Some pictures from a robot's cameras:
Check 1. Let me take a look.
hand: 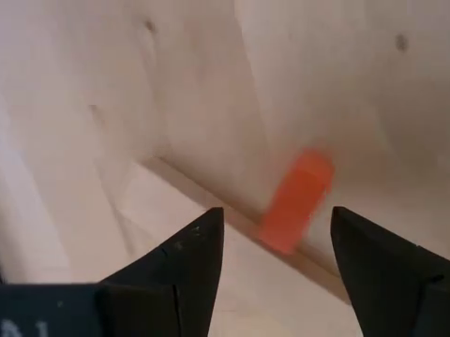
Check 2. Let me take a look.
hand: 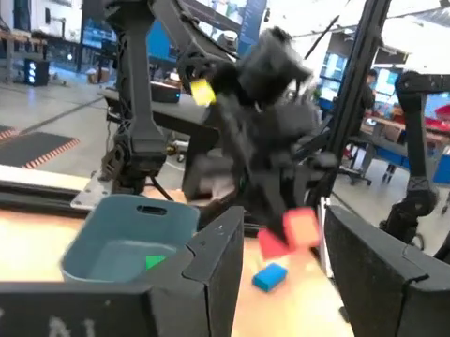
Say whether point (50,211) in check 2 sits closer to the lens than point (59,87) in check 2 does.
Yes.
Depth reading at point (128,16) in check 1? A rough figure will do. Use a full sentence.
From where the picture was taken, point (128,16) in check 1 is about 0.14 meters away.
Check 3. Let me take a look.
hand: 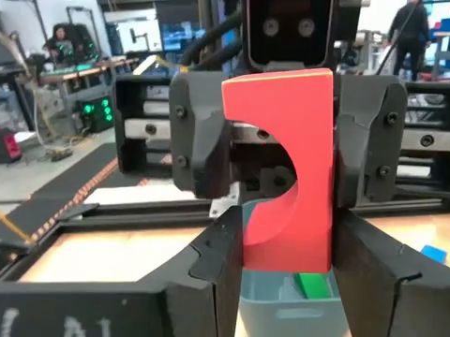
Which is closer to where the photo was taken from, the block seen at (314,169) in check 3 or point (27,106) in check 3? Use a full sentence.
Depth-wise, of the block seen at (314,169) in check 3 and point (27,106) in check 3, the nearer is the block seen at (314,169) in check 3.
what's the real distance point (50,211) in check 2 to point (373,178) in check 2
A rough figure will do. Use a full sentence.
The 3D distance between point (50,211) in check 2 and point (373,178) in check 2 comes to 4.34 meters.
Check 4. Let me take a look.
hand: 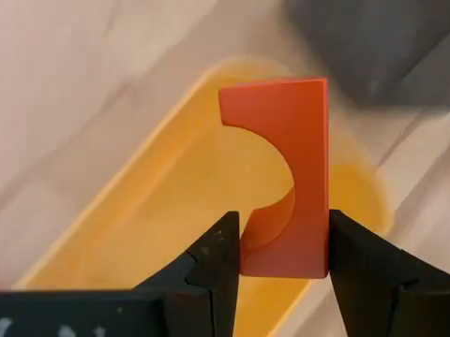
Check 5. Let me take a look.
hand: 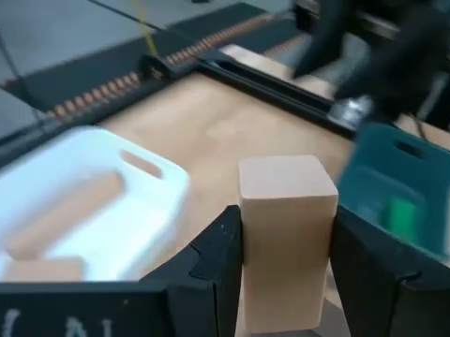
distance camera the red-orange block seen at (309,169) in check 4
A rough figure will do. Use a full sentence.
The range from the camera to the red-orange block seen at (309,169) in check 4 is 0.09 meters.
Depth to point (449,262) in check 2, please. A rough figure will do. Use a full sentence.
The photo places point (449,262) in check 2 at a depth of 2.11 meters.
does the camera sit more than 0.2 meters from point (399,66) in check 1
No.
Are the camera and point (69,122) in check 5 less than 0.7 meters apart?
Yes.
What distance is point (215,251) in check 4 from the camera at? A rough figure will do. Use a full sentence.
Along the camera's viewing axis, point (215,251) in check 4 is 0.07 meters out.
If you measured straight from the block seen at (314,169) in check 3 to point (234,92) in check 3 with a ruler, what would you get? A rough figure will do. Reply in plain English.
Straight-line distance, the block seen at (314,169) in check 3 to point (234,92) in check 3: 0.03 meters.
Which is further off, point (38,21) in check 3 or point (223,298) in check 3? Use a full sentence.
Between point (38,21) in check 3 and point (223,298) in check 3, the greater distance from the camera belongs to point (38,21) in check 3.
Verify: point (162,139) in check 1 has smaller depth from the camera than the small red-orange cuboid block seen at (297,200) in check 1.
No.
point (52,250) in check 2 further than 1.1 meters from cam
No.
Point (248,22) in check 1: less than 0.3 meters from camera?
Yes.
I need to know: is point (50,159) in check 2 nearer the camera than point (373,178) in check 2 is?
Yes.
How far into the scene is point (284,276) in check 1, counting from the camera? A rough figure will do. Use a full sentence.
The camera depth at point (284,276) in check 1 is 0.15 meters.
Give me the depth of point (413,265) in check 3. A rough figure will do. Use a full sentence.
Along the camera's viewing axis, point (413,265) in check 3 is 0.06 meters out.
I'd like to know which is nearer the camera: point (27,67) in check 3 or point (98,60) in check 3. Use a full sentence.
Depth-wise, of point (27,67) in check 3 and point (98,60) in check 3, the nearer is point (27,67) in check 3.
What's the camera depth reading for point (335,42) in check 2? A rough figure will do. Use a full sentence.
Point (335,42) in check 2 has a depth from the camera of 4.27 meters.
